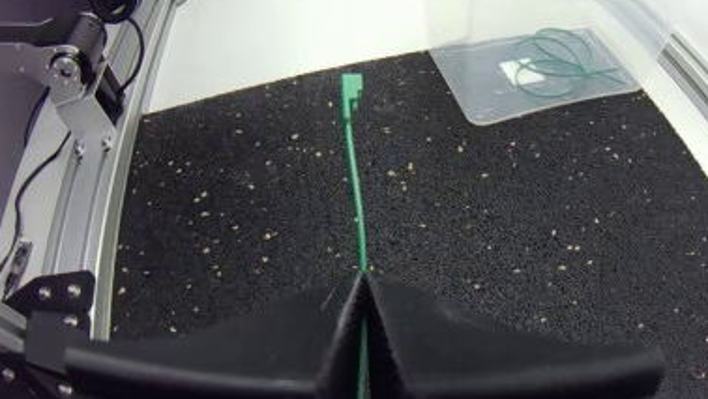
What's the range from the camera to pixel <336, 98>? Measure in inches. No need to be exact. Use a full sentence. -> In camera coordinates, pixel <336, 98> has a depth of 17 in.
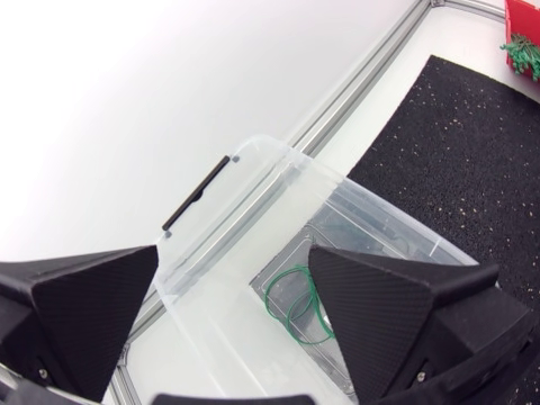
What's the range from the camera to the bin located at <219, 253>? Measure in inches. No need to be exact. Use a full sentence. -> In camera coordinates, the bin located at <219, 253> has a depth of 17 in.
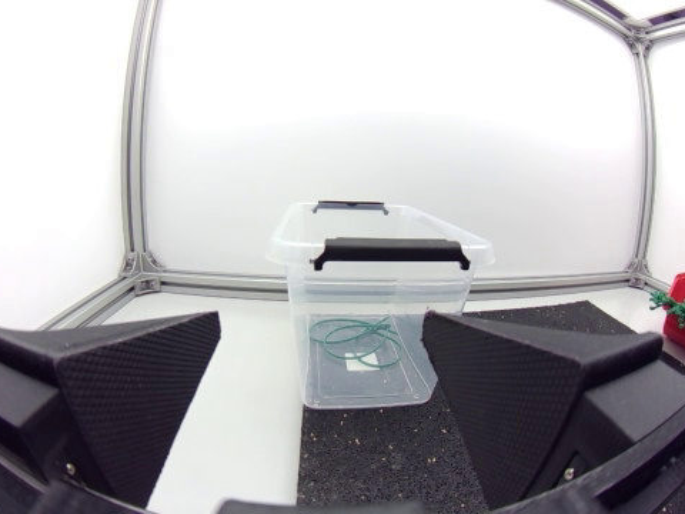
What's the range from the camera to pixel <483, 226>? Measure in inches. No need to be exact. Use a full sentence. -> In camera coordinates, pixel <483, 226> has a depth of 25 in.
